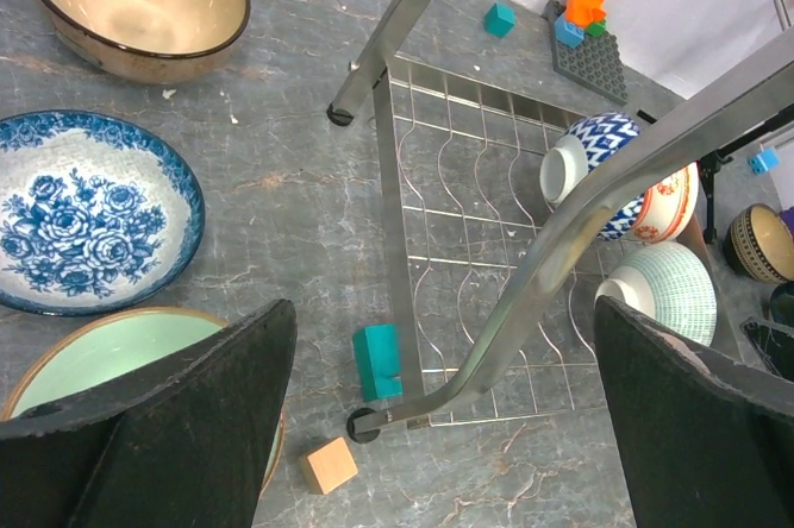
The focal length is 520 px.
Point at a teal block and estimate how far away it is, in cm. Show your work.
Pixel: (376, 349)
Edges: (372, 325), (383, 397)
Span in the image = √((383 − 372)² + (397 − 325)²) = 73 px
Physical span ≈ 5.0 cm
Depth = focal length × physical span ÷ span in the image = 520 × 5.0 ÷ 73 = 35.6 cm
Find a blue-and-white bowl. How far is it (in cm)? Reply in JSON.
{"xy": [72, 195], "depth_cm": 30.6}
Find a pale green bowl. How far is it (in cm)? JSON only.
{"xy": [135, 337], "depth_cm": 26.1}
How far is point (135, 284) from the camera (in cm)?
29.8
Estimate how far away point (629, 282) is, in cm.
42.4
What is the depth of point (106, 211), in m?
0.314
